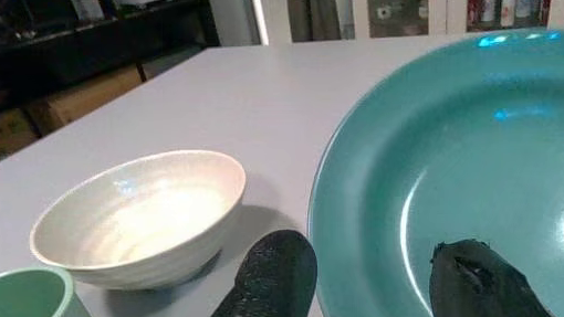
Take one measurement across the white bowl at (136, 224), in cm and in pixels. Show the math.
True size ≈ 13.7 cm
Edge pixels: (31, 248), (239, 202)
Size in pixels = √((239 - 31)² + (248 - 202)²) = 213 px
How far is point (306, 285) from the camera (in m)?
0.087
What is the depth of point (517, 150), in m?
0.200
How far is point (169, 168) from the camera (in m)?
0.391
